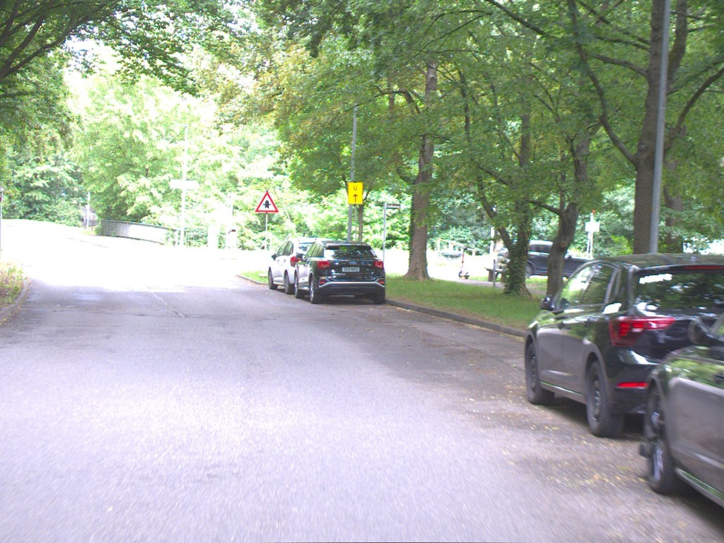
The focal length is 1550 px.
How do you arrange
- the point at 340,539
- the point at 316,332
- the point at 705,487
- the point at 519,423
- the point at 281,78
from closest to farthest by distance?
the point at 340,539, the point at 705,487, the point at 519,423, the point at 316,332, the point at 281,78

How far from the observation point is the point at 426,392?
16049mm

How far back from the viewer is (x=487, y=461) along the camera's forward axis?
10.9 m

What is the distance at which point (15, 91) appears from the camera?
34.3 m

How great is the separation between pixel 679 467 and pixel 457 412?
533 cm

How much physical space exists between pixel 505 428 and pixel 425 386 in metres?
3.59

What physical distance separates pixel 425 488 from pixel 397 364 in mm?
9911

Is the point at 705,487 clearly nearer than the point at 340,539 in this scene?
No

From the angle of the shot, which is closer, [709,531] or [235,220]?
[709,531]

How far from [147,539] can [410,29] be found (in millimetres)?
19181

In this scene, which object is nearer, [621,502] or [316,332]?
[621,502]

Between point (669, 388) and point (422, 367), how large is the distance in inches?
372

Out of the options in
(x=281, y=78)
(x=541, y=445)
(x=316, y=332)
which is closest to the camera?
(x=541, y=445)

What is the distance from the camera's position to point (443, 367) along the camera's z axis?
19007mm

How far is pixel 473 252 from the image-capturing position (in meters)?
70.3

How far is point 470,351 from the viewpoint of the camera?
21444 millimetres

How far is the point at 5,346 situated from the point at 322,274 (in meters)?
15.4

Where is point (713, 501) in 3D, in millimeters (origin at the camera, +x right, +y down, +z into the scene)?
(2109, 1372, 9283)

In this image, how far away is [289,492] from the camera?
31.2 ft

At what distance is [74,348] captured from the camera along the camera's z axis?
21744 mm

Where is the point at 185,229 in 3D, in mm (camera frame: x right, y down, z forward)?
(-8919, -2102, 78375)

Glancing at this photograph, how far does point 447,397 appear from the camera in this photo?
15.6 metres

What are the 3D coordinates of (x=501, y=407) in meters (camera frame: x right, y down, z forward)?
(1.32, 1.28, 14.66)
